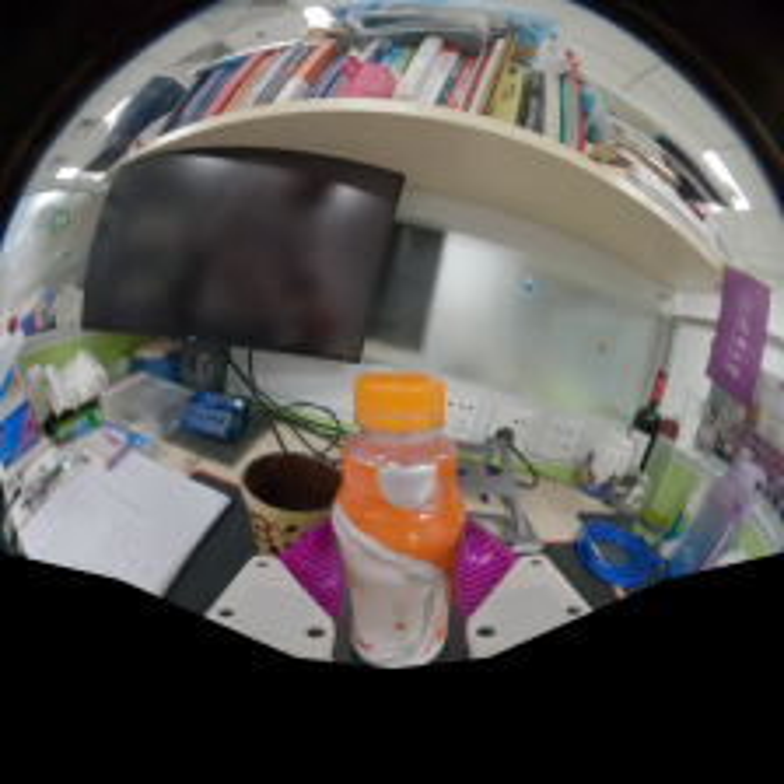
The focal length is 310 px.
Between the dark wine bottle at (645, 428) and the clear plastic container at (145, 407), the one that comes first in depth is the clear plastic container.
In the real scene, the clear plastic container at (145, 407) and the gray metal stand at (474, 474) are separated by 51.3 cm, point to point.
